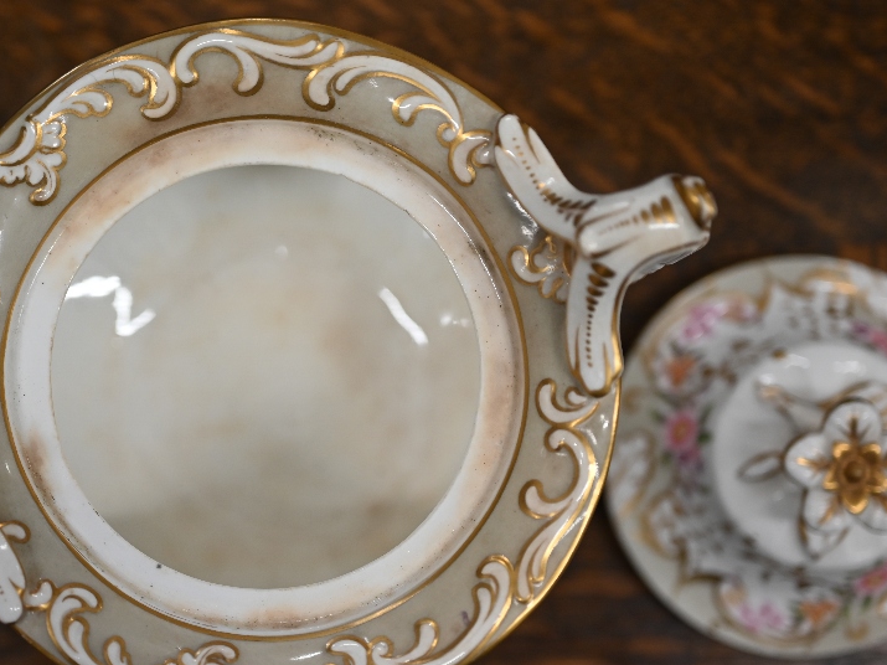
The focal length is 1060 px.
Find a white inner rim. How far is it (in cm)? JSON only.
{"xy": [39, 380], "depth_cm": 30.8}
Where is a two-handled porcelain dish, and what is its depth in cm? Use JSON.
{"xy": [263, 375], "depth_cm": 32.9}
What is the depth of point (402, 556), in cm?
30.9
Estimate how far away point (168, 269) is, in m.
0.323
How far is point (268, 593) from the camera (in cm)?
30.9
